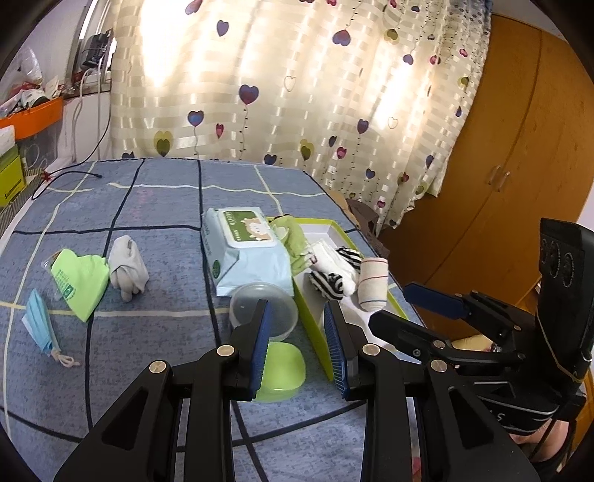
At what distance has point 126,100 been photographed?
37.1 centimetres

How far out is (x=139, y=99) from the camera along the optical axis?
40.2 centimetres

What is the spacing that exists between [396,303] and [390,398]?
1.021 feet

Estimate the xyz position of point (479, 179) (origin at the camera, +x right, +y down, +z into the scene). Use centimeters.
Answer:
(79.3, -29.7, 71.0)

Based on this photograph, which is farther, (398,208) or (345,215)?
(398,208)

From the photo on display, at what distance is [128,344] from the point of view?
0.19 meters

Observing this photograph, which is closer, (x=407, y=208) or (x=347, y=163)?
(x=347, y=163)

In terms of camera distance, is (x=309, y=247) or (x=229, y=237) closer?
(x=229, y=237)

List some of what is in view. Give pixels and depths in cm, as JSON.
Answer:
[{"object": "curtain", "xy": [297, 85], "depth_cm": 55.7}]

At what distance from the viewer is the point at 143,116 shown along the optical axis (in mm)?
439

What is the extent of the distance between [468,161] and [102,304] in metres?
1.24

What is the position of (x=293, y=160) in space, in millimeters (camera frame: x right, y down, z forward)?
(-6, -318, 780)

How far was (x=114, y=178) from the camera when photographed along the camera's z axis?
1.265 feet

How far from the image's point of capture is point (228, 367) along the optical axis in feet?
0.24

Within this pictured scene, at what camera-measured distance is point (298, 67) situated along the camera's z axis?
0.51m

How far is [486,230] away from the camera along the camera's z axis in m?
0.71

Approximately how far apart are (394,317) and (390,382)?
7.1 centimetres

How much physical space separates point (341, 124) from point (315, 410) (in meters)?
0.78
